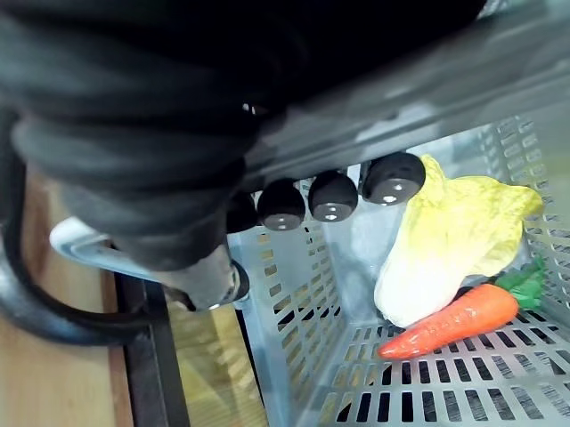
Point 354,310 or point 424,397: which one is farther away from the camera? point 354,310
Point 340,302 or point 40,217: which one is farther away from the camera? point 340,302
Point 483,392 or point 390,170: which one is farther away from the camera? point 483,392
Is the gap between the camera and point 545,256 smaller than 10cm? no
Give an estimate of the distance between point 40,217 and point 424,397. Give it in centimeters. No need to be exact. about 30cm
